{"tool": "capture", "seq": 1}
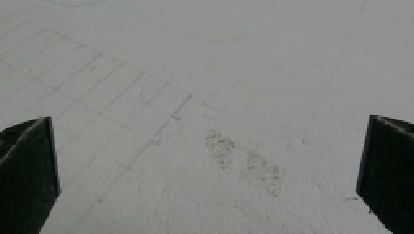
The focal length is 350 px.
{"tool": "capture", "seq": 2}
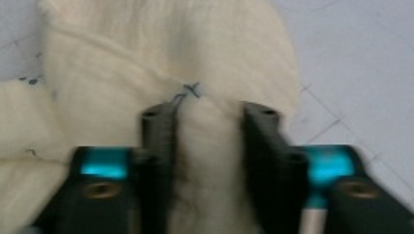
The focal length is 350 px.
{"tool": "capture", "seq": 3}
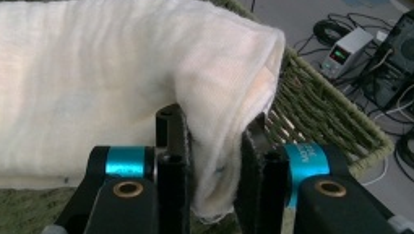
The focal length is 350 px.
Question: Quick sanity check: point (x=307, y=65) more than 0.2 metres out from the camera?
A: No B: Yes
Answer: B

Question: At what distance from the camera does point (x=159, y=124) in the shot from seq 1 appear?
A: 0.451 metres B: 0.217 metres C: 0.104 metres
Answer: B

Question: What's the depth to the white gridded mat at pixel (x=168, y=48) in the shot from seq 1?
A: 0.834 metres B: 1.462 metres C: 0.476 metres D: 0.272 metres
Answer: D

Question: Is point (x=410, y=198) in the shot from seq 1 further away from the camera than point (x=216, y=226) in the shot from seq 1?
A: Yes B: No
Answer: B

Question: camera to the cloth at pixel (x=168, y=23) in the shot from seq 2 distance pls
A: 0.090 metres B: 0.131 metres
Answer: B

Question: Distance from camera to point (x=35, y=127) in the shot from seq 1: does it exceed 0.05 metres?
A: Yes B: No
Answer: A

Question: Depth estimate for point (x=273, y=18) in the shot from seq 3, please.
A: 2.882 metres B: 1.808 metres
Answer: B

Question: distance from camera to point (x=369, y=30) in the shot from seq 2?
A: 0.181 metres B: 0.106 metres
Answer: A

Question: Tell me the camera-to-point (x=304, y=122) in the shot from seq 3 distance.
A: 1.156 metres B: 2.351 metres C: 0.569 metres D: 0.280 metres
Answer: D

